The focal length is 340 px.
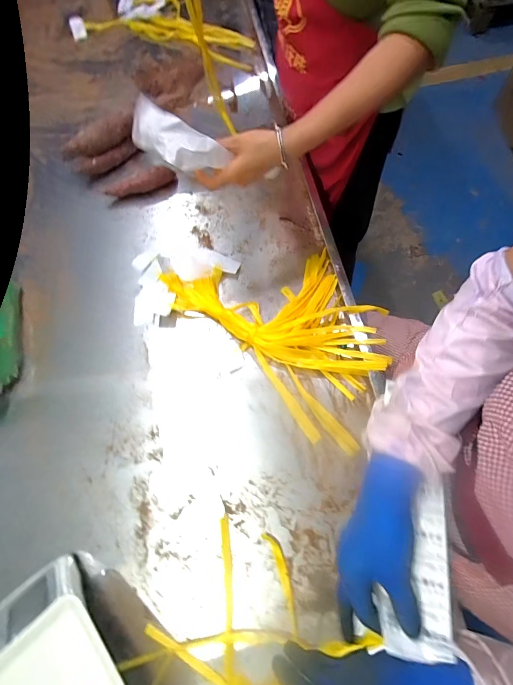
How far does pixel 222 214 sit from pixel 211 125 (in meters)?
0.269

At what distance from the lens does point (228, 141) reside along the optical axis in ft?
1.627

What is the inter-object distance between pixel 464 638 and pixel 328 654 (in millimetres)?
136

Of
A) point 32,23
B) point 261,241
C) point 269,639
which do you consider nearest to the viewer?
point 269,639

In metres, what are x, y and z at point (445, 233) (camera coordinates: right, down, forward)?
(0.833, -0.481, 1.508)

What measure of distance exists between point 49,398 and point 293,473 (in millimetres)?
452

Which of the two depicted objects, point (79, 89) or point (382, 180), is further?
point (382, 180)

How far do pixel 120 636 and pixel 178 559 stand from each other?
0.392 feet

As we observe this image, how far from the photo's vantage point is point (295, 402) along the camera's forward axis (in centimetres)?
58.5

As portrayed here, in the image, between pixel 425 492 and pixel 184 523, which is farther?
pixel 184 523

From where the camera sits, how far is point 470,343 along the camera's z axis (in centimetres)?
32.4

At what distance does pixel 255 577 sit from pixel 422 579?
0.257 metres

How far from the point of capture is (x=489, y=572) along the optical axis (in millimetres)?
338

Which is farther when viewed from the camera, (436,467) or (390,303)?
(390,303)

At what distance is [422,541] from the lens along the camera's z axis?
1.136 ft

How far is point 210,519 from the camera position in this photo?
53.6 cm

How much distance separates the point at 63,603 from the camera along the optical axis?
43.5 centimetres

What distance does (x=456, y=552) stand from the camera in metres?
0.358

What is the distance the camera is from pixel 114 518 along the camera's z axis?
545 millimetres

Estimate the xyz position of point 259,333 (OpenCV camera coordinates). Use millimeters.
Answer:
(5, -17, 605)

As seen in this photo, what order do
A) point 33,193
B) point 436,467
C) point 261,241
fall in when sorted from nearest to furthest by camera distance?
point 436,467 → point 261,241 → point 33,193

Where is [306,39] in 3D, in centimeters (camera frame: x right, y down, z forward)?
(8.7, -53.0, 59.7)

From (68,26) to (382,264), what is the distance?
137.6cm
